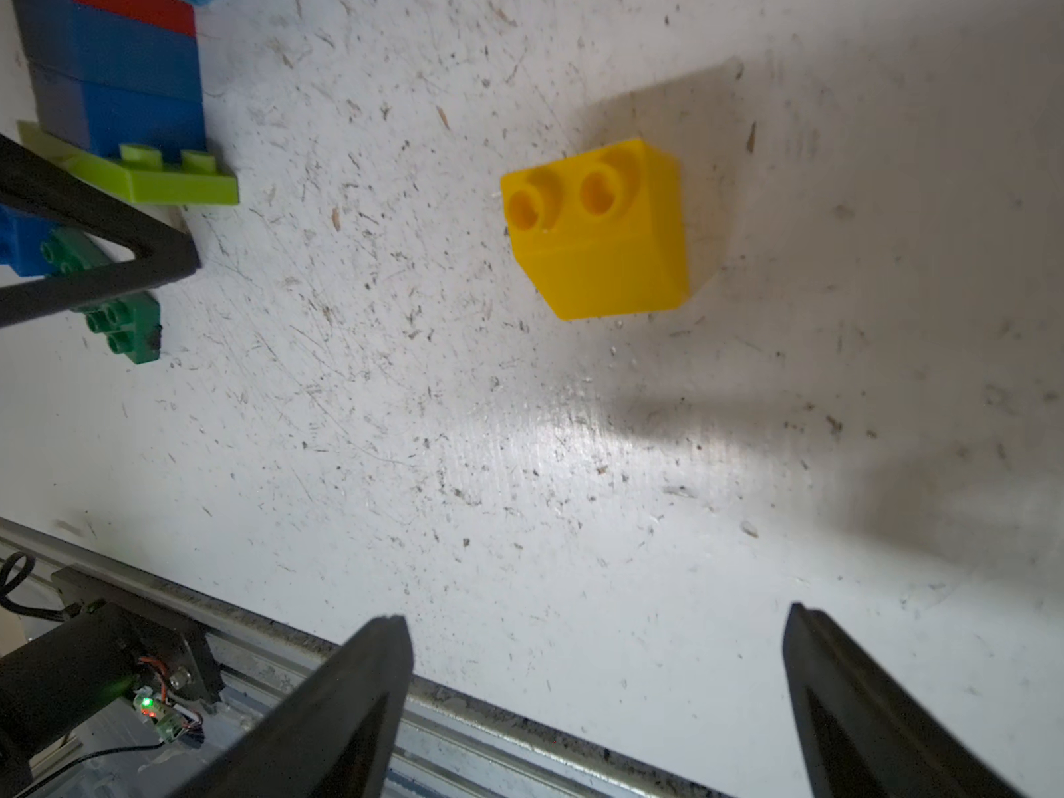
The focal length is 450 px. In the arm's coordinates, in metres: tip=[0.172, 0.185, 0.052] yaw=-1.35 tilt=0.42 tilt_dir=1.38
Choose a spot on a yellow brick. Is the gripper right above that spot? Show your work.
Yellow brick: pixel (589, 209)
Spot straight below the gripper: (650, 520)
Error right in the picture ≈ -0.008 m
Error up in the picture ≈ 0.082 m
Picture right, in the arm's axes = (cos(yaw), sin(yaw)) = (cos(-1.35), sin(-1.35)) = (0.219, -0.976)
Picture up, in the arm's axes = (-sin(yaw), cos(yaw)) = (0.976, 0.219)
Move = error right · picture right + error up · picture up = -0.008 · (0.219, -0.976) + 0.082 · (0.976, 0.219) = (0.078, 0.026) m
New position = tip + move = (0.172, 0.185) + (0.078, 0.026) = (0.250, 0.211) m
Length of the move = √(0.078² + 0.026²) = 0.082 m
Lined up (within 0.02 m)? 0.082 ≥ 0.02, so no
